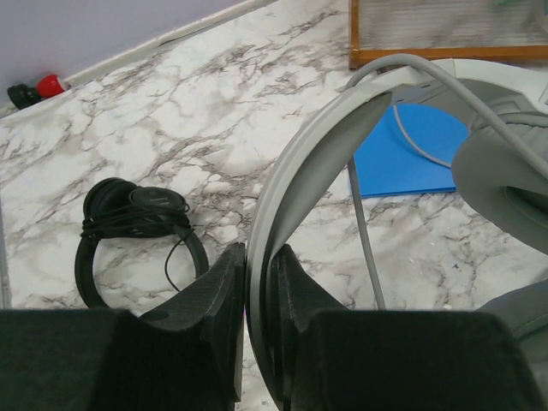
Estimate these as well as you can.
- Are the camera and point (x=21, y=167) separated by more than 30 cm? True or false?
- true
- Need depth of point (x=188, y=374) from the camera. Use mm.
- 56 mm
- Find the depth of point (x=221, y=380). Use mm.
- 76 mm
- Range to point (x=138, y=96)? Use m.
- 0.52 m
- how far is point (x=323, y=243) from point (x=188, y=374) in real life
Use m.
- 0.35 m
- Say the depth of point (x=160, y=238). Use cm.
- 43 cm
